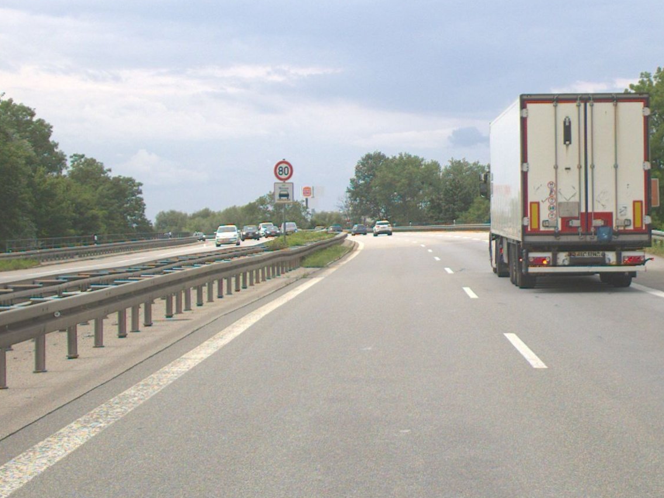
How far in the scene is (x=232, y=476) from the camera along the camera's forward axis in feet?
38.9

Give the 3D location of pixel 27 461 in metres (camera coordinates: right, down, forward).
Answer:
(-1.88, 1.30, 12.46)

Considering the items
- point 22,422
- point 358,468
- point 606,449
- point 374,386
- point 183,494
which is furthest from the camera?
point 374,386

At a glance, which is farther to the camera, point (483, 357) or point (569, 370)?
point (483, 357)

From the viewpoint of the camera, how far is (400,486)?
11.4 metres

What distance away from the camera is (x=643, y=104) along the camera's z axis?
3862cm

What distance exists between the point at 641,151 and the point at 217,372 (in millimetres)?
20561

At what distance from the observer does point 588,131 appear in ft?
127

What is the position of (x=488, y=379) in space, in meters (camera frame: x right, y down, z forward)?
(1.47, 1.22, 18.87)

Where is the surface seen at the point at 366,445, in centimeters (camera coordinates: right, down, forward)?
(23, 132, 1354)

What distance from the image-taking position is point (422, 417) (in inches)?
604

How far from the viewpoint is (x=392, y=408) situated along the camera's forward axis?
52.3ft

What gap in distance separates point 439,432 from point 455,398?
2.69 m

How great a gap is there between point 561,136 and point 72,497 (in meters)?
28.5

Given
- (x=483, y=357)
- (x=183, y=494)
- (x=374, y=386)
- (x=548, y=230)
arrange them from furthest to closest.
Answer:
(x=548, y=230)
(x=483, y=357)
(x=374, y=386)
(x=183, y=494)

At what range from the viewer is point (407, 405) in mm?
16376

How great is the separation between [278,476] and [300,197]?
60357 mm

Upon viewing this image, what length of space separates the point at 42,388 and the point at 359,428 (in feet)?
15.3

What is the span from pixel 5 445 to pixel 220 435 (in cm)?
149

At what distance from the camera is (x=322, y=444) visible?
44.7ft

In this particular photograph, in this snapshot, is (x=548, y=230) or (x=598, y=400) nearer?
(x=598, y=400)

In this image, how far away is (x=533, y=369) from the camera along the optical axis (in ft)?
66.2
